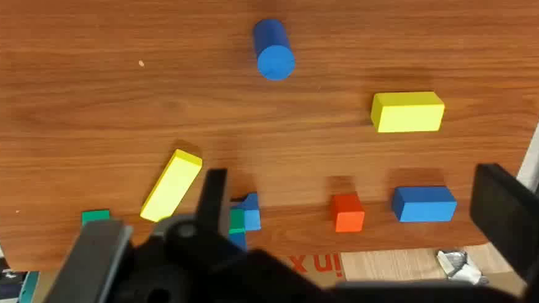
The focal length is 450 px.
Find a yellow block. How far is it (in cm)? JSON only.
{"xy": [185, 165], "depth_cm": 45.8}
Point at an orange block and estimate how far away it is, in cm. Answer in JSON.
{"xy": [346, 204], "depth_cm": 50.8}
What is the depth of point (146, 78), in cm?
41.7
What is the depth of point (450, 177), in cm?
51.3
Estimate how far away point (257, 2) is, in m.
0.387
